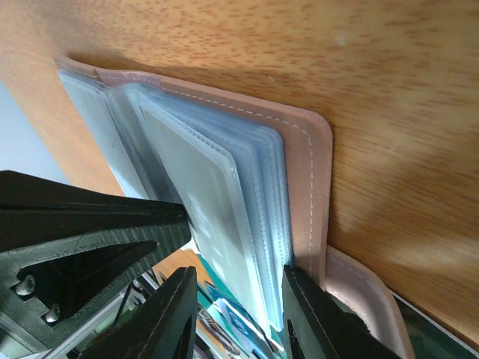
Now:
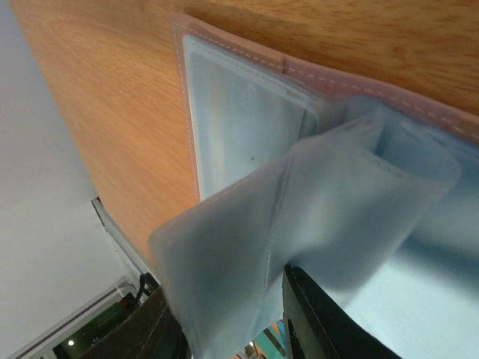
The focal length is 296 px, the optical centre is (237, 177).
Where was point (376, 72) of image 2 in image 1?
[142, 65]
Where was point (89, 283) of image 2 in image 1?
hidden
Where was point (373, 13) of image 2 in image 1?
[123, 27]
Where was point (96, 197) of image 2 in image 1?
hidden
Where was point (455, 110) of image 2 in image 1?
[176, 83]
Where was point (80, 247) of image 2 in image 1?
hidden
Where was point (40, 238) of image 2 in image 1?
hidden
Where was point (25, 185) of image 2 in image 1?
hidden
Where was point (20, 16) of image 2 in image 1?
out of view
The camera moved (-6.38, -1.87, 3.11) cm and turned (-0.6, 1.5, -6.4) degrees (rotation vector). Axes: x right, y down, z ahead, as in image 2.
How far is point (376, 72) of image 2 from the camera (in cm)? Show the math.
Match in image 1: (142, 65)
Lens distortion: small
Corrected for the turn = (142, 65) rotated by (0.6, -1.5, 6.4) degrees = (146, 50)
Disparity in x = 146 - 376 = -230 px
Pixels from centre = 146 - 237 = -91 px
Depth = (focal length * move right - pixels from centre * move ahead) / disparity = (296 * (-6.38) - (-91) * 3.11) / (-230) = (-1888.48 - (-283.01)) / (-230) = -1605.47 / (-230) = 7.0 cm
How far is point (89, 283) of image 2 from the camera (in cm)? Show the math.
Match in image 1: hidden, so can't triangulate
Depth by eye ~ 71.8 cm
